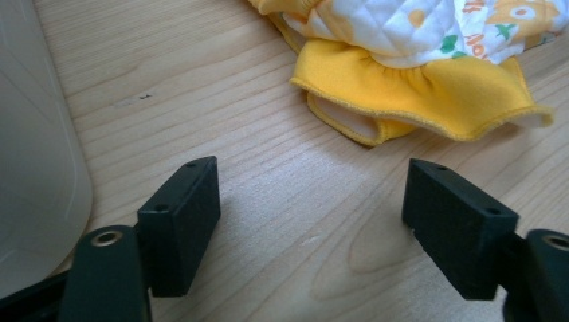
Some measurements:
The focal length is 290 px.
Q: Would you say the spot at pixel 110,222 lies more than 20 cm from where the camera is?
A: no
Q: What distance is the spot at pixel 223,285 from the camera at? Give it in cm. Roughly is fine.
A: Approximately 9 cm.
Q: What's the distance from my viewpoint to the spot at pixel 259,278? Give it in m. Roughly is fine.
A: It's 0.10 m away.
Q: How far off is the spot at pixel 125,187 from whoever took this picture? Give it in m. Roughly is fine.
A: Estimated at 0.11 m.
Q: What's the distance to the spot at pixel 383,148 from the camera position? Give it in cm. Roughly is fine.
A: Around 12 cm.
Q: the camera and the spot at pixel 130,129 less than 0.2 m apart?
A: yes
